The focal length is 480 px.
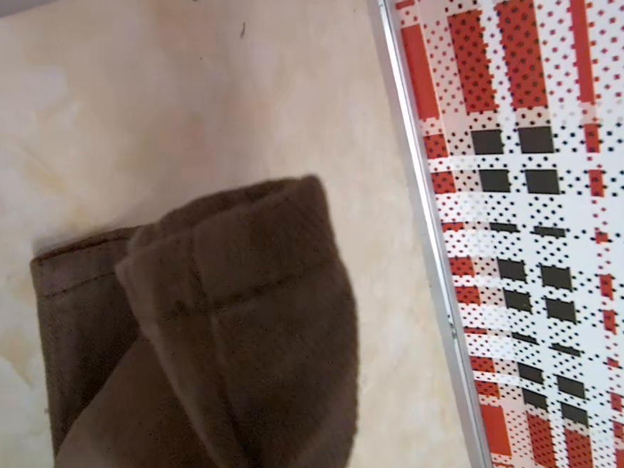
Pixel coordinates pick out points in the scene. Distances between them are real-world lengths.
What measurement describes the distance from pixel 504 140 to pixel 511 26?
0.249 feet

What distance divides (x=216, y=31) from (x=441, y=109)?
0.211 metres

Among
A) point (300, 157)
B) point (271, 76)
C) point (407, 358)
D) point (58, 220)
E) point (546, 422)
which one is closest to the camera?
point (58, 220)

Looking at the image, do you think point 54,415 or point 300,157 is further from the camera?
point 300,157

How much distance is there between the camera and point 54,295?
0.185m

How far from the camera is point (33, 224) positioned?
179 millimetres

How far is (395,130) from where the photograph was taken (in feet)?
1.130

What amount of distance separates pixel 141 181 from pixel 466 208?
293 millimetres

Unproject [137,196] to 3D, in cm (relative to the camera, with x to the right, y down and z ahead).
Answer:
(-7.9, -1.6, 20.9)

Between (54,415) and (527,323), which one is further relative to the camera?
(527,323)

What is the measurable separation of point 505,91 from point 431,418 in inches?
9.67

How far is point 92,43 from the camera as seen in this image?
190mm

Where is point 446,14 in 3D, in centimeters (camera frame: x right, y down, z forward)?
(9.0, -14.1, 34.6)

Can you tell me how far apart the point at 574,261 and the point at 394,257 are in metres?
0.138

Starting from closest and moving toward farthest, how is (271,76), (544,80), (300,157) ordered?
1. (271,76)
2. (300,157)
3. (544,80)

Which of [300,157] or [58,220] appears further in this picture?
[300,157]

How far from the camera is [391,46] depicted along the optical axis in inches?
14.49

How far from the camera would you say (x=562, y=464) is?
50.3 centimetres

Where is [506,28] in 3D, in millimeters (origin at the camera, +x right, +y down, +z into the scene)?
(123, -123, 328)

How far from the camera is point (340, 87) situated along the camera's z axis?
0.986ft

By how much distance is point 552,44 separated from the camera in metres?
0.316

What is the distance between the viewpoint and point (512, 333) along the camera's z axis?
0.461 meters
